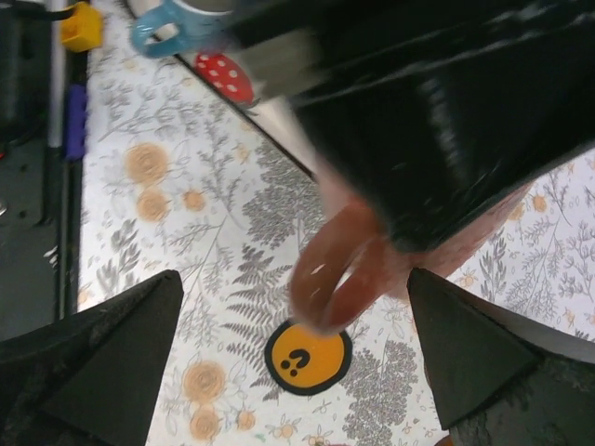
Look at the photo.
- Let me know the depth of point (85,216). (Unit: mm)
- 366 mm
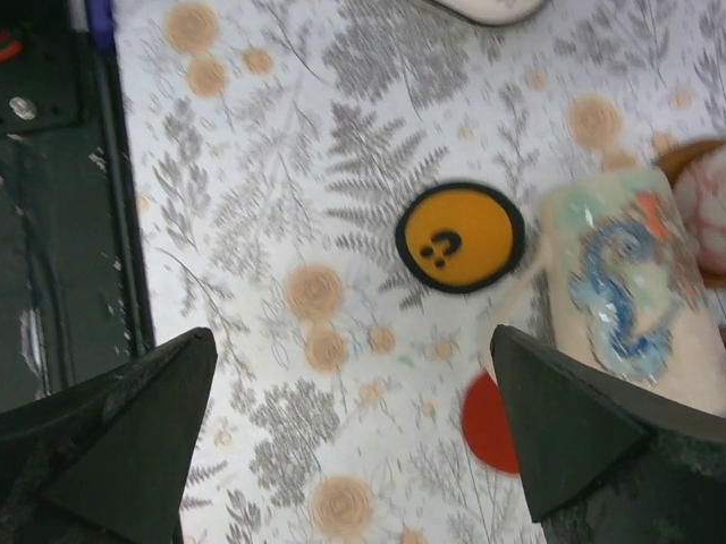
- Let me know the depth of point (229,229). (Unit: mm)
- 346 mm
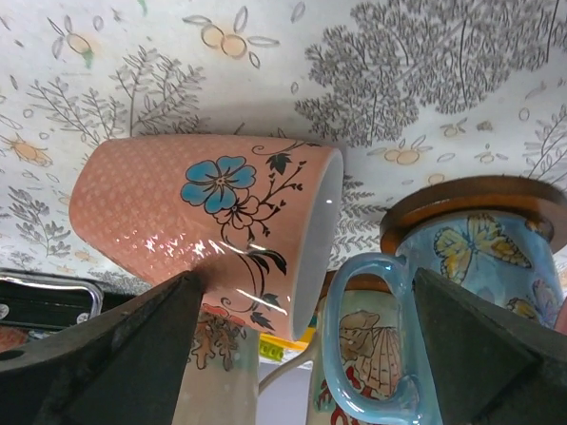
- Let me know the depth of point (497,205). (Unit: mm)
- 205 mm
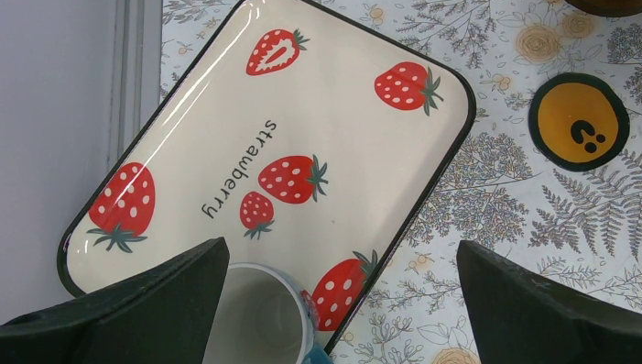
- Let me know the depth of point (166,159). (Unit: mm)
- 395 mm
